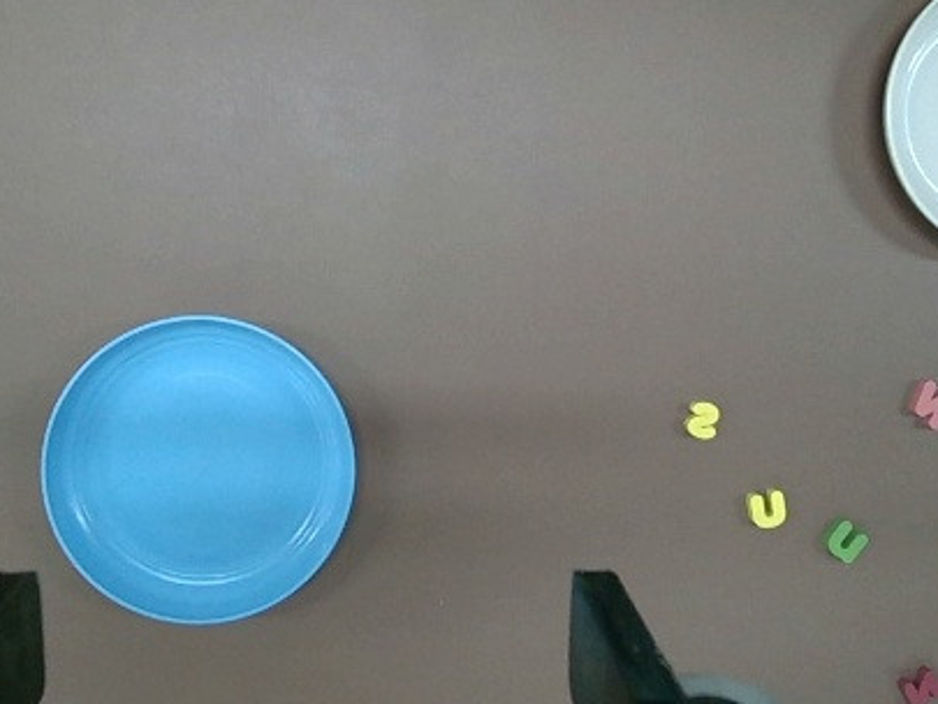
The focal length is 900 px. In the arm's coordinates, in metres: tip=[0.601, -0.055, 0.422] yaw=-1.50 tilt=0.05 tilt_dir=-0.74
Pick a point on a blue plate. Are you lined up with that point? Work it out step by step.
Blue plate: at (198, 466)
Where the gripper would land: (327, 311)
Offset right in the image ~ -0.088 m
Offset up in the image ~ -0.099 m
Image right, in the arm's axes = (cos(yaw), sin(yaw)) = (cos(-1.50), sin(-1.50)) = (0.071, -0.997)
Image up, in the arm's axes = (-sin(yaw), cos(yaw)) = (0.997, 0.071)
Move = offset right * image right + offset up * image up = -0.088 * (0.071, -0.997) + (-0.099) * (0.997, 0.071) = (-0.105, 0.081) m
Target = tip + move = (0.601, -0.055) + (-0.105, 0.081) = (0.496, 0.026) m
Length of the move = sqrt((-0.105)**2 + 0.081**2) = 0.133 m
Lined up (within 0.02 m)? 0.133 >= 0.02, so no
